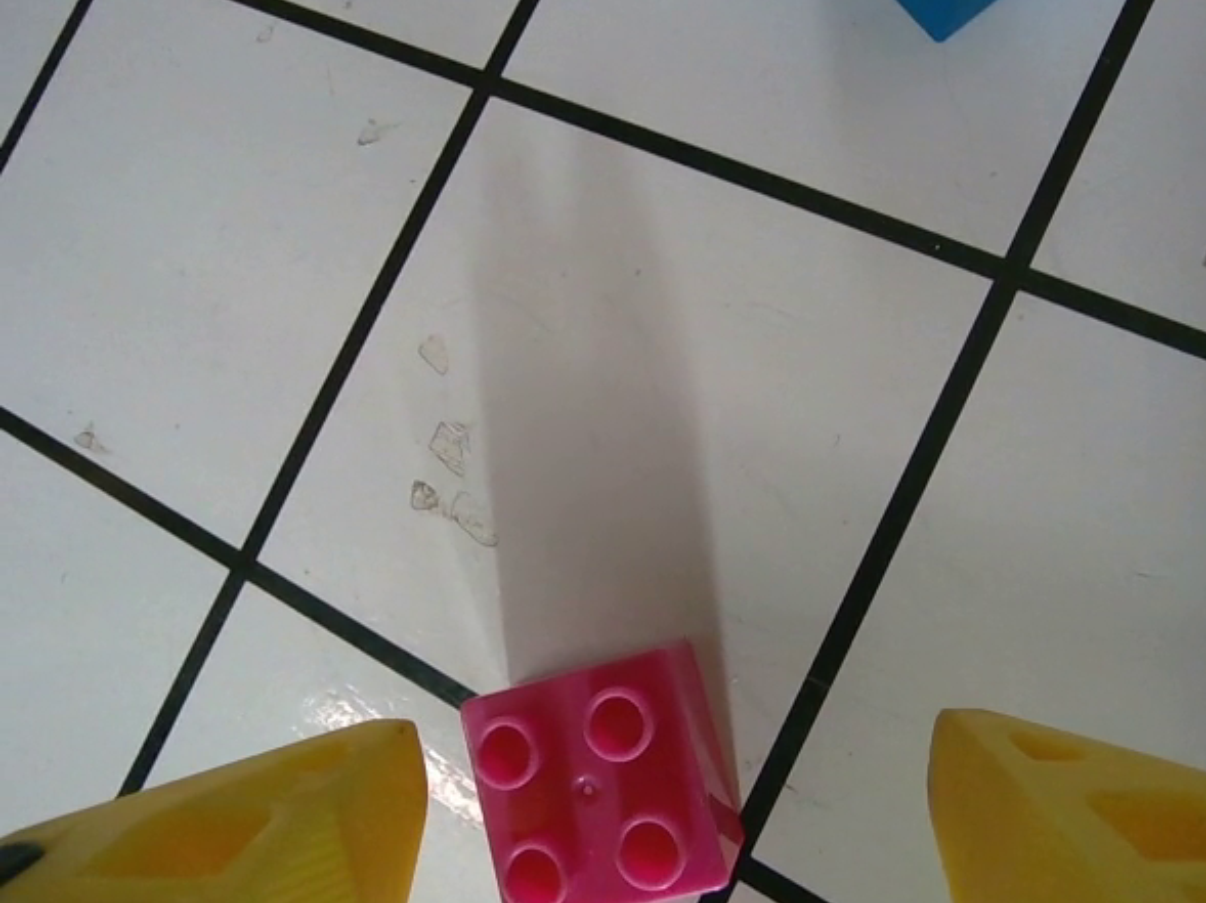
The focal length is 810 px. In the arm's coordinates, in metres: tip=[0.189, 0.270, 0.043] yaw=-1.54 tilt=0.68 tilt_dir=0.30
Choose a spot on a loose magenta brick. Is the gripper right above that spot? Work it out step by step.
Loose magenta brick: pixel (600, 779)
Spot straight below the gripper: (695, 741)
Gap right in the picture ~ -0.013 m
Gap up in the picture ~ -0.006 m
Picture right, in the arm's axes = (cos(yaw), sin(yaw)) = (cos(-1.54), sin(-1.54)) = (0.031, -1.000)
Picture up, in the arm's axes = (-sin(yaw), cos(yaw)) = (1.000, 0.031)
Move = gap right * picture right + gap up * picture up = -0.013 * (0.031, -1.000) + (-0.006) * (1.000, 0.031) = (-0.006, 0.013) m
New position = tip + move = (0.189, 0.270) + (-0.006, 0.013) = (0.183, 0.283) m
Distance to move = sqrt((-0.006)**2 + 0.013**2) = 0.014 m
Lined up (within 0.02 m)? 0.014 < 0.02, so yes
